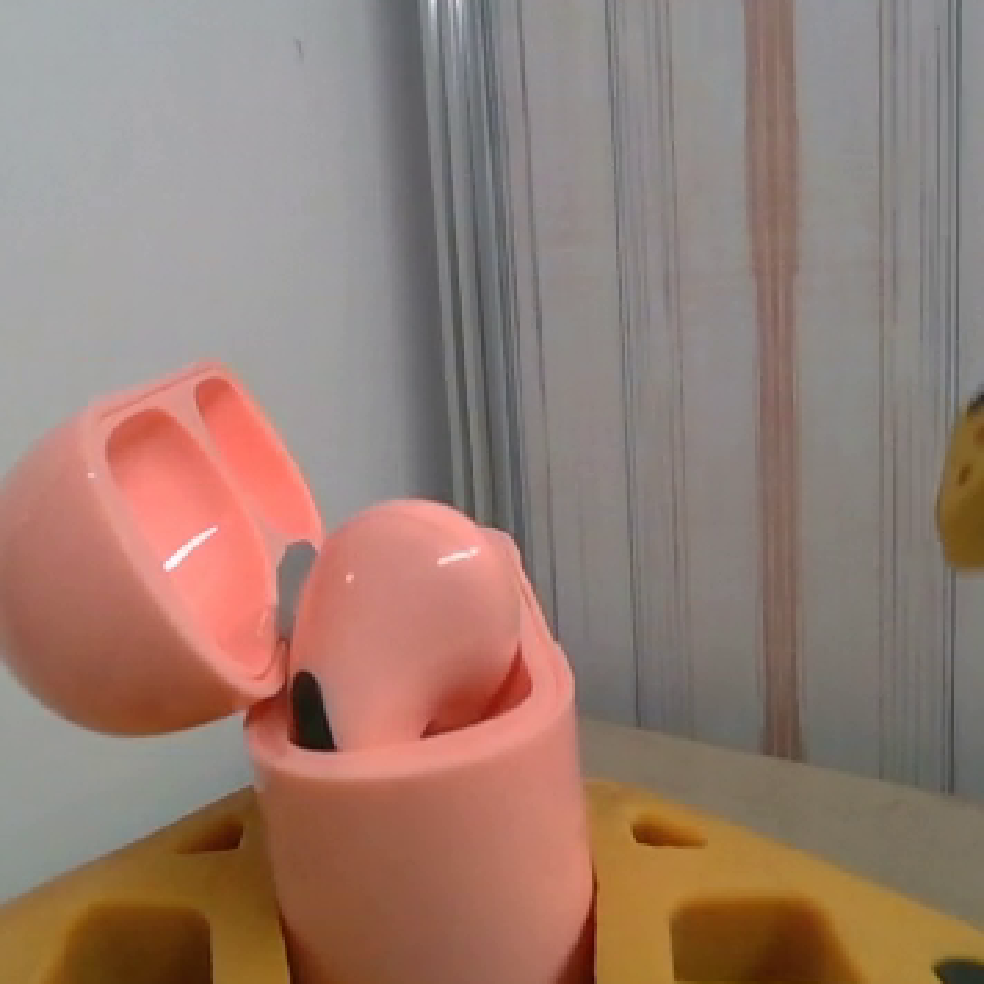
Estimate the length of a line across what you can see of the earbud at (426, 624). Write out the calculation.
Physical span ≈ 1.4 cm
Opposite edges: (294, 624), (518, 624)
Span in the image = 518 - 294 = 224 px
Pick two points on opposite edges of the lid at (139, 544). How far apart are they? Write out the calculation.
Physical span ≈ 2.1 cm
Opposite edges: (75, 415), (225, 714)
Span in the image = sqrt((225 - 75)^2 + (714 - 415)^2) = 335 px
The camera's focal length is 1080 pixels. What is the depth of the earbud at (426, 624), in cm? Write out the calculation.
Distance from the camera = focal length * physical span / span in the image = 1080 * 1.4 / 224 = 6.8 cm
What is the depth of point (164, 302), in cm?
72.3
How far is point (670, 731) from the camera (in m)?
0.876
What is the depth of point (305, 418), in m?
0.844
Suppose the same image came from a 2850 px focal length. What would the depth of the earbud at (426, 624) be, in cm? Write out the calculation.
Distance from the camera = focal length * physical span / span in the image = 2850 * 1.4 / 224 = 17.8 cm
